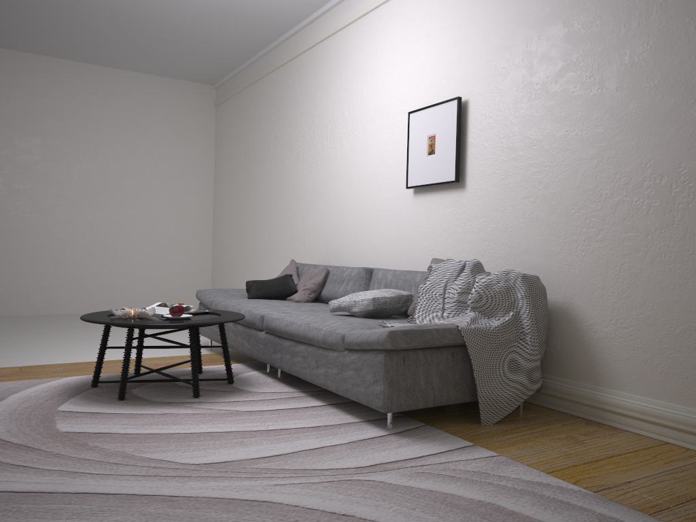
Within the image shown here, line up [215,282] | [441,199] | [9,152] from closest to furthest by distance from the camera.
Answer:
[441,199]
[9,152]
[215,282]

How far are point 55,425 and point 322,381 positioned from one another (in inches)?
51.1

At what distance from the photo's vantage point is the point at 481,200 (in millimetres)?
3928

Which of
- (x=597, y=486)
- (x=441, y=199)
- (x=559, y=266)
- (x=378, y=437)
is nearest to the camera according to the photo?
(x=597, y=486)

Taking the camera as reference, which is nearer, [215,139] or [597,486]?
[597,486]

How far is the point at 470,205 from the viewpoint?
4.02 m

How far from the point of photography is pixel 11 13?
6139 millimetres

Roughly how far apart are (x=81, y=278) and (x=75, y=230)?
2.04ft

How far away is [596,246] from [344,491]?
189 cm

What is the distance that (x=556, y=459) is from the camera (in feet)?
8.32

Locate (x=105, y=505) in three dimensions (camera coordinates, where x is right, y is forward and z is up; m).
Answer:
(-0.86, 1.93, -0.78)

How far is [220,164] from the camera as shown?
27.6 feet

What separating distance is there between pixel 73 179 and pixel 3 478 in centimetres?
633

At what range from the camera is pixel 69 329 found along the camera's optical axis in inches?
246

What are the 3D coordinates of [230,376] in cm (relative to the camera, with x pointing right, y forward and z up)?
(-88, 375, -71)

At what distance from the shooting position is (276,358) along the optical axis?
12.5ft

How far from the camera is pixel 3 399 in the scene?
10.6 ft

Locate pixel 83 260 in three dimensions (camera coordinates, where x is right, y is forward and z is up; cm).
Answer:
(-371, 775, 1)

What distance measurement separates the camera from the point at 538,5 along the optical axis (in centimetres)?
354

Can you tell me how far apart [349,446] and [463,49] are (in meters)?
2.79

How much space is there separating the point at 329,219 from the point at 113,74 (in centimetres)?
424

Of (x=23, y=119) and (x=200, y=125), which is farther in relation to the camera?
(x=200, y=125)
